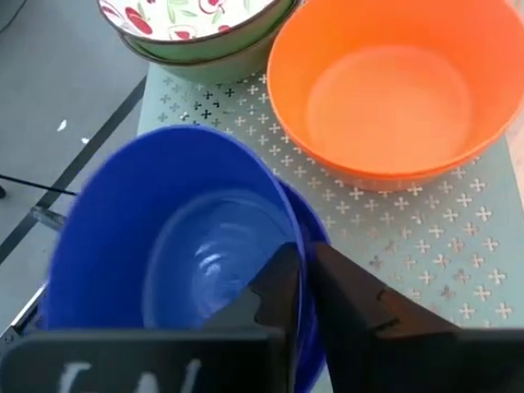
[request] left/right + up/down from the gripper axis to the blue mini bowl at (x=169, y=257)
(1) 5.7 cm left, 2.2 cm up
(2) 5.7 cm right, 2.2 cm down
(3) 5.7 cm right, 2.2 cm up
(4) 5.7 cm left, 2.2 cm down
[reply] (4) 5.7 cm left, 2.2 cm down
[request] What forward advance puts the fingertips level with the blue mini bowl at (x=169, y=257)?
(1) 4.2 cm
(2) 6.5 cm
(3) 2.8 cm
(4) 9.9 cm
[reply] (1) 4.2 cm
